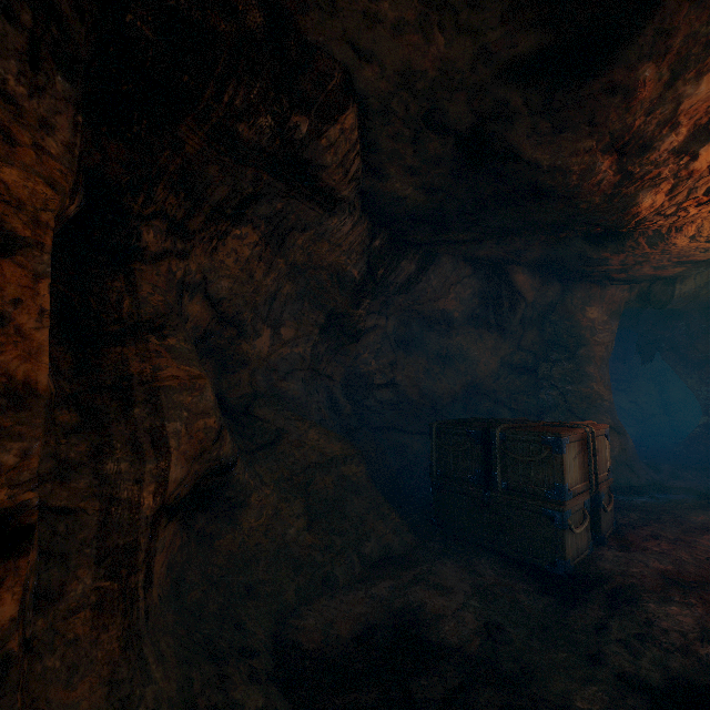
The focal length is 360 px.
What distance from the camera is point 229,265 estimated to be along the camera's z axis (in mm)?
4160

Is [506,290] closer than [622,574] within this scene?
No

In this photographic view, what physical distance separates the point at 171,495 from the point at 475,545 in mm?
4397

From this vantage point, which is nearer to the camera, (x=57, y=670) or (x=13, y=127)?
(x=13, y=127)

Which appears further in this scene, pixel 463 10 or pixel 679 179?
pixel 679 179

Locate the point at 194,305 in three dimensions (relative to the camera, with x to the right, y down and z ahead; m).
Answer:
(-1.88, -0.58, 4.16)

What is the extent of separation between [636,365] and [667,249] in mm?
14684

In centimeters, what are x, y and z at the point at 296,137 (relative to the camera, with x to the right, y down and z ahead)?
(-54, -204, 332)

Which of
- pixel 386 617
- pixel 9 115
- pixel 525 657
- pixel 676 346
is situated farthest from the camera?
pixel 676 346

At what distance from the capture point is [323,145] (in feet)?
11.7

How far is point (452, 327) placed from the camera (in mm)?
9070

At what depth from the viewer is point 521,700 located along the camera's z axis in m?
2.61

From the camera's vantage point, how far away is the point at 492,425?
5.60m

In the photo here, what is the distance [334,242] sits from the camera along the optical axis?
17.7ft

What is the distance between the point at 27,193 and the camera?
1.49 meters

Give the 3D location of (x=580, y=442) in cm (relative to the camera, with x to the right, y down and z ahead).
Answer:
(320, 124, 504)

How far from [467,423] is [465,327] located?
386 centimetres

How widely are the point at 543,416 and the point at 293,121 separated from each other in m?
9.38

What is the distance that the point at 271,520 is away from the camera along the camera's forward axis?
4.18 metres

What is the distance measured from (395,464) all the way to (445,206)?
17.5ft

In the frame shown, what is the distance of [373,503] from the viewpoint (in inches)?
205

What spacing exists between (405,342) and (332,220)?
467 centimetres

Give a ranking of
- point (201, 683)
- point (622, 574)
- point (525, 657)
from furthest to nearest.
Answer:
point (622, 574)
point (525, 657)
point (201, 683)
